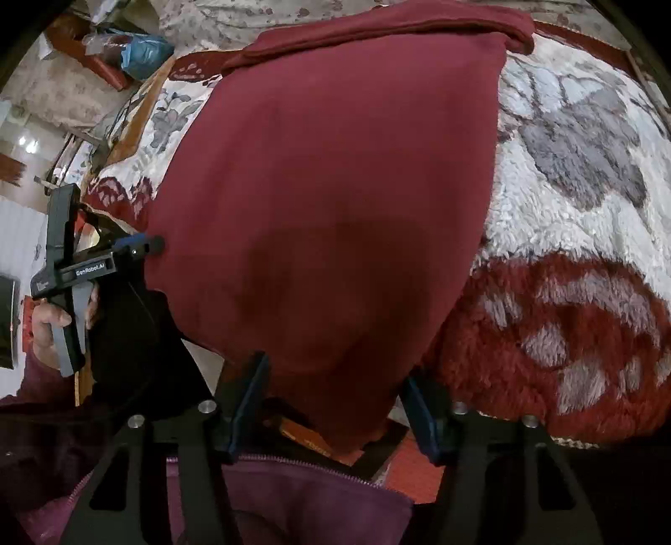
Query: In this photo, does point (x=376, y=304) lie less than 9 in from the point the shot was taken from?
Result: yes
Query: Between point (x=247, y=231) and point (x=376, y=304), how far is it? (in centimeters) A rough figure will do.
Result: 10 cm
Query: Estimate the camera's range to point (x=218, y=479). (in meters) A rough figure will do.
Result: 0.05 m
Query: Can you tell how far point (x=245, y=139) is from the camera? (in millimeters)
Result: 177 mm
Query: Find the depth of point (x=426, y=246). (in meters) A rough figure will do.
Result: 0.11 m
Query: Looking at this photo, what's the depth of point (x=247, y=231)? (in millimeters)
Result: 159 mm
